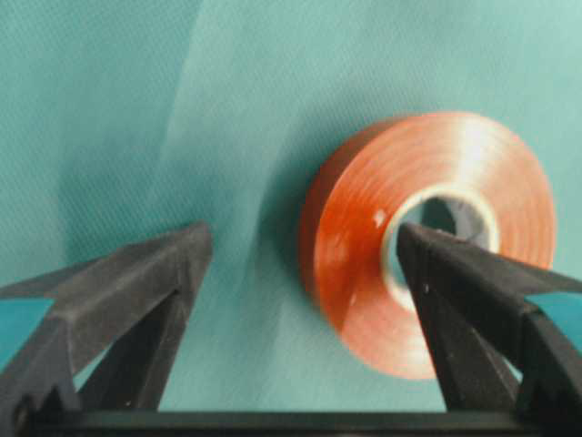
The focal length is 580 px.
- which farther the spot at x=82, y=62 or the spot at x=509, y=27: The spot at x=509, y=27
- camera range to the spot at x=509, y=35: 174 millimetres
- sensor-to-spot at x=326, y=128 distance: 164 millimetres
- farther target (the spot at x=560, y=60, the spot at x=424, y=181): The spot at x=560, y=60
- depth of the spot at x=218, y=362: 167 millimetres
